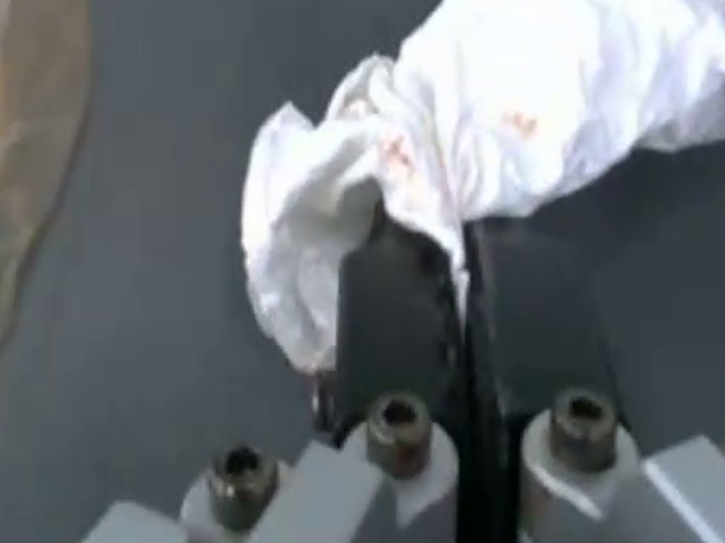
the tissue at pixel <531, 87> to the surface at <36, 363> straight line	86 millimetres
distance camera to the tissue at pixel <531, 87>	128 millimetres
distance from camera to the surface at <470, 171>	126 millimetres
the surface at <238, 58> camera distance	146 millimetres
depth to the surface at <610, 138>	129 millimetres
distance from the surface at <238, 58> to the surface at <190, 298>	38 millimetres
